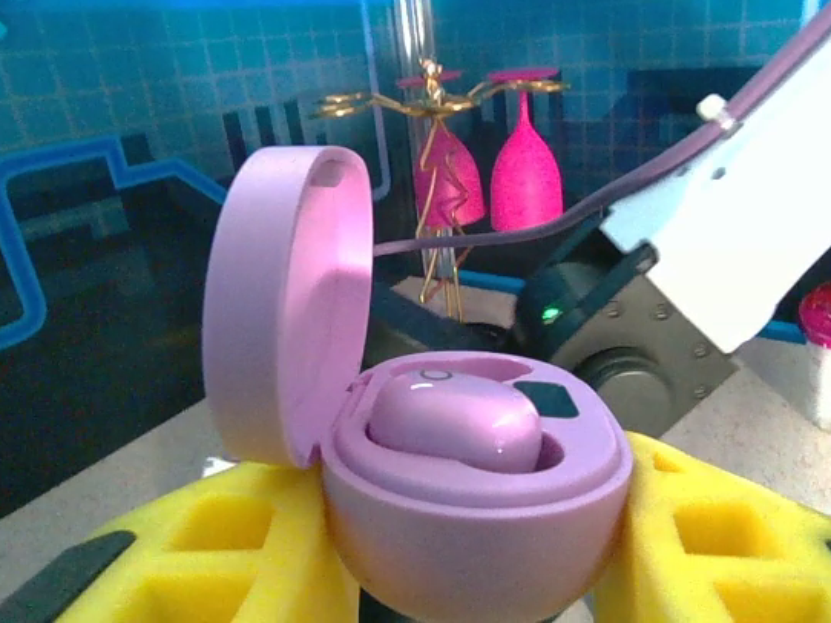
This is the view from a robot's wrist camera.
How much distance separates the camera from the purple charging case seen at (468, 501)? The estimated depth of the purple charging case seen at (468, 501) from the camera is 59 millimeters.
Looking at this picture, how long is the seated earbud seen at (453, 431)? Tip to tip, the seated earbud seen at (453, 431) measures about 20 millimeters.
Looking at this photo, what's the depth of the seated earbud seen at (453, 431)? From the viewpoint of this photo, the seated earbud seen at (453, 431) is 66 millimeters away.
